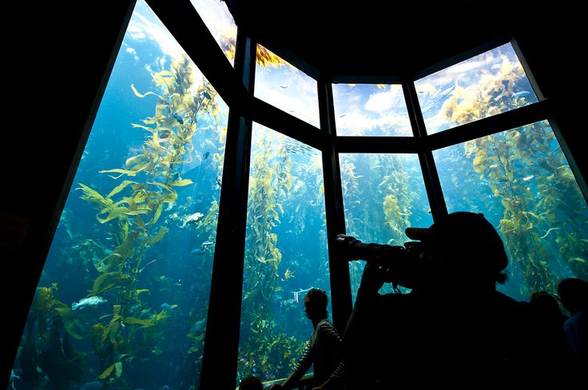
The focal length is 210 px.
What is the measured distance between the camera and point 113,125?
217 centimetres

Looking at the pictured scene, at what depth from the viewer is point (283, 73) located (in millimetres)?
2416

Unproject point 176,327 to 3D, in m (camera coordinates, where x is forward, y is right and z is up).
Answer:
(2.27, -1.26, -1.42)

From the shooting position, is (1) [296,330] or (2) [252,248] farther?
(1) [296,330]

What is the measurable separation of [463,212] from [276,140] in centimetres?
209

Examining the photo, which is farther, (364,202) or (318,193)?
(364,202)

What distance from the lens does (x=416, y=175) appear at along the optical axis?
240 centimetres

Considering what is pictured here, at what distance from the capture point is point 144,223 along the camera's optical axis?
1.54m

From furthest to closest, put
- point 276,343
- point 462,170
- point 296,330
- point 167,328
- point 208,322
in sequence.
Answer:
point 296,330, point 276,343, point 462,170, point 167,328, point 208,322

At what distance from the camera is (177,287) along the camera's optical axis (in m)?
2.57

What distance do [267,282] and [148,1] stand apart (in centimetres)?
333

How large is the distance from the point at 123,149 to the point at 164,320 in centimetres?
183

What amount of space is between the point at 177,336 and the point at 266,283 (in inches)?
55.9

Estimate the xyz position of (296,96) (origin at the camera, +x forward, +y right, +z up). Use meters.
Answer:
(2.40, 0.03, 1.12)

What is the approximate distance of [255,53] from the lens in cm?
209

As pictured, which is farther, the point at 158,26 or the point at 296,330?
the point at 296,330

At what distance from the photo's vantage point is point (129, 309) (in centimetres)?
153

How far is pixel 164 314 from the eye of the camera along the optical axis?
2150mm

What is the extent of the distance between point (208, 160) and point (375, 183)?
3141 millimetres

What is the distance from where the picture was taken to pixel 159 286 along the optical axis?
252 cm

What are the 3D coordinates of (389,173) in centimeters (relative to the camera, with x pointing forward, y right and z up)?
(388, 175, 39)

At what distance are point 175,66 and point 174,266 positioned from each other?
8.53ft

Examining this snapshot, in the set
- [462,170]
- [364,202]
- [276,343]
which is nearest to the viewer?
[462,170]
